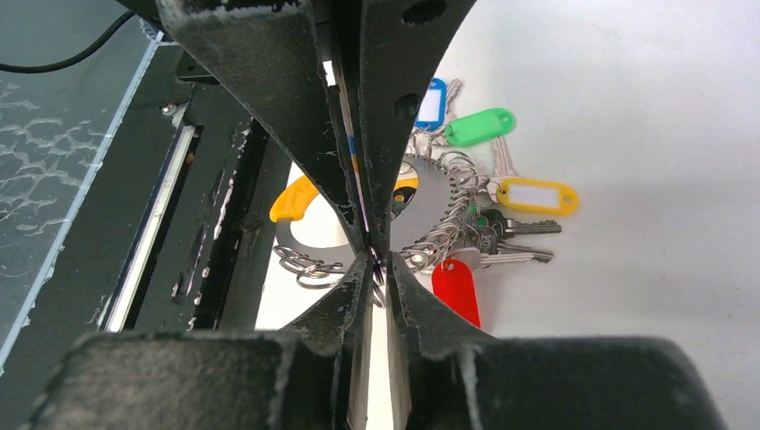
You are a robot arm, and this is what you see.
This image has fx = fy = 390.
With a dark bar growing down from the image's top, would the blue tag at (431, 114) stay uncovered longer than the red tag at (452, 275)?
no
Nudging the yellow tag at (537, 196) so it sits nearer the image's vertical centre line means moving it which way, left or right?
left
